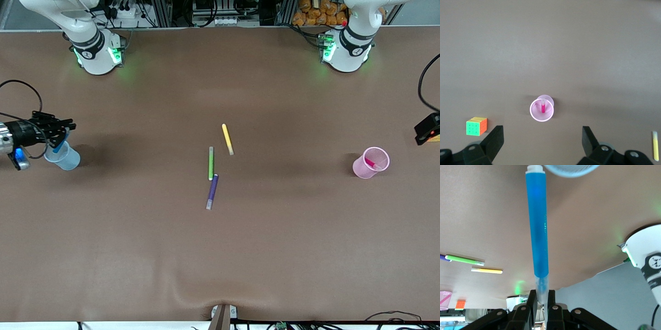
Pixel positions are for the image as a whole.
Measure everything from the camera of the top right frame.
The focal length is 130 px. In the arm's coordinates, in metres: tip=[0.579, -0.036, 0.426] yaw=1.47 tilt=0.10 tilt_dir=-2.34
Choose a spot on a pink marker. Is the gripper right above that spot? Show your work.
Pink marker: at (543, 106)
Where the gripper would land: (557, 95)
Error right in the image ~ -0.054 m
Error up in the image ~ -0.035 m
Image right, in the arm's axes = (cos(yaw), sin(yaw)) = (cos(1.47), sin(1.47)) = (0.101, 0.995)
Image up, in the arm's axes = (-sin(yaw), cos(yaw)) = (-0.995, 0.101)
Move = error right * image right + error up * image up = -0.054 * (0.101, 0.995) + (-0.035) * (-0.995, 0.101) = (0.029, -0.057) m
Goal = tip + move = (0.579, -0.036) + (0.029, -0.057) = (0.608, -0.093) m
Distance to move = sqrt(0.029**2 + (-0.057)**2) = 0.064 m
Lined up (within 0.02 m)? 0.064 >= 0.02, so no
